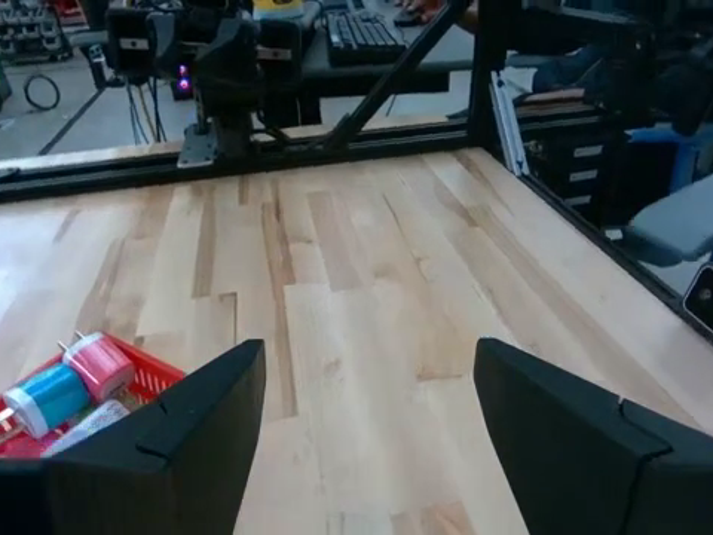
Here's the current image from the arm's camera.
| distance from camera to the point at (391, 401) | 338 mm. |
| camera-to-point at (562, 305) distance | 420 mm. |
| extra depth of the point at (522, 247) over the point at (51, 339) | 100 mm. |
| less depth (the point at (285, 393) vs the point at (339, 208)) | The point at (285, 393). |
| the point at (213, 407) camera distance | 70 mm. |
